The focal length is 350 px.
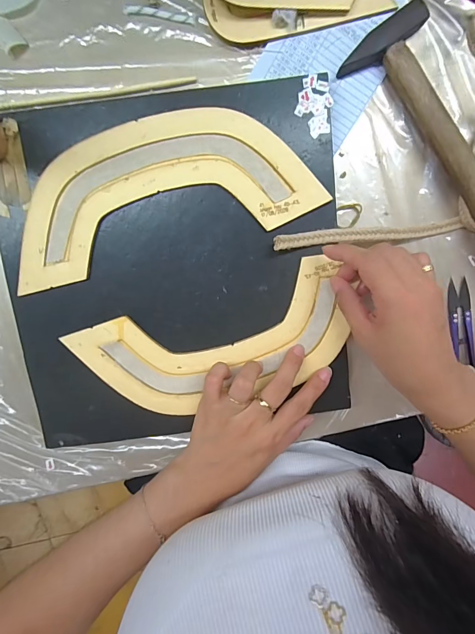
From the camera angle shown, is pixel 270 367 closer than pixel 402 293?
No

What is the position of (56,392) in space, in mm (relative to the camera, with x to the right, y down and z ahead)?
(-175, 72, 335)

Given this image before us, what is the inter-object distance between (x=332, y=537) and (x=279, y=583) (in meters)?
0.039

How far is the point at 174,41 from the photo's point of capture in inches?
12.04

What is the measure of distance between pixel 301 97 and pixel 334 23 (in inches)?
2.97

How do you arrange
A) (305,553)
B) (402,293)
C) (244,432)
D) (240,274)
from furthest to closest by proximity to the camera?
1. (240,274)
2. (244,432)
3. (402,293)
4. (305,553)

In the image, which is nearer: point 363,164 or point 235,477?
point 235,477

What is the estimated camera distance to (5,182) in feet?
0.996

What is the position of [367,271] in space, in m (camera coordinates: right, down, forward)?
(0.095, -0.033, 0.253)

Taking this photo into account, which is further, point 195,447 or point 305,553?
point 195,447

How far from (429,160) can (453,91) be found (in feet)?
0.202

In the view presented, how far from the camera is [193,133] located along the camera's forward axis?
0.974 ft

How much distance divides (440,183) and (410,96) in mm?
80

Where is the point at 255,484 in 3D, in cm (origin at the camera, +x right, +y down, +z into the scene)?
(1.6, 15.1, 31.3)

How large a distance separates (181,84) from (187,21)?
0.051 m

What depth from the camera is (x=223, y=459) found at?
28.8 cm

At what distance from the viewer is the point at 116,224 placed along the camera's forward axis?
31.0 centimetres

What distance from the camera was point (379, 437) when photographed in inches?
16.11

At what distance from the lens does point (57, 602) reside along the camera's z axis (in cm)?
26.8

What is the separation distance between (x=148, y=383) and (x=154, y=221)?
15.0 centimetres

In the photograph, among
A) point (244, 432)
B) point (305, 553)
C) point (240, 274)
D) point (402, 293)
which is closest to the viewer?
point (305, 553)

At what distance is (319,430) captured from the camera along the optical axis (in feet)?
1.200

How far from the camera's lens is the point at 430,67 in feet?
1.019
